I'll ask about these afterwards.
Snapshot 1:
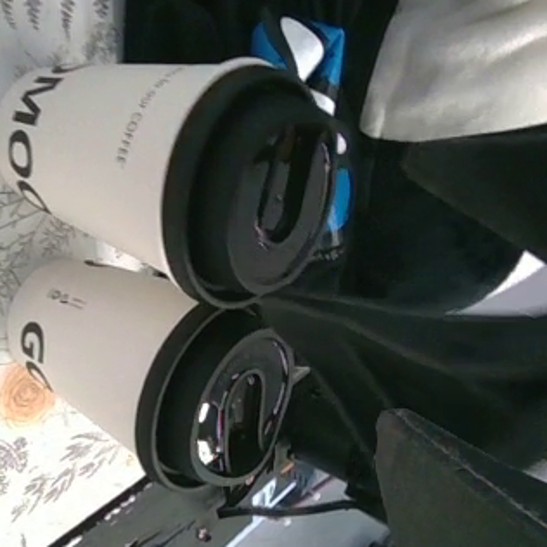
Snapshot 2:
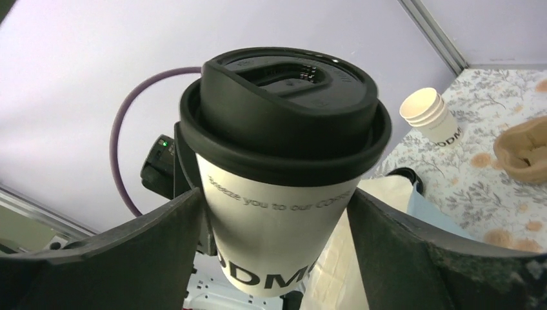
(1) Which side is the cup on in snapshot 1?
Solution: left
